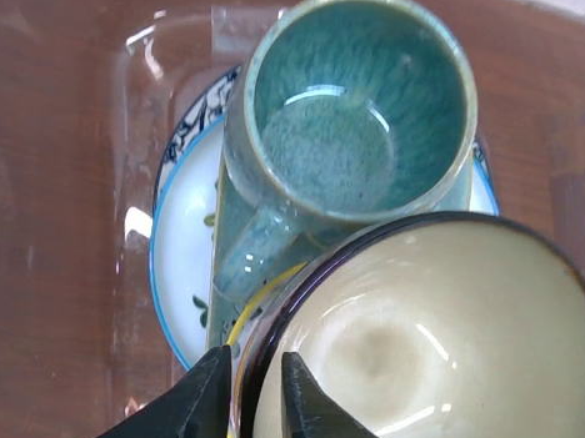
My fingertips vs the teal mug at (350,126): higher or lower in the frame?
lower

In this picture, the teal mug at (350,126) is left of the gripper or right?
right

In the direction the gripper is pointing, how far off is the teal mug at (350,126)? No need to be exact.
about 0.15 m

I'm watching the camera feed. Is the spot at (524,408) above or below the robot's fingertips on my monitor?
below

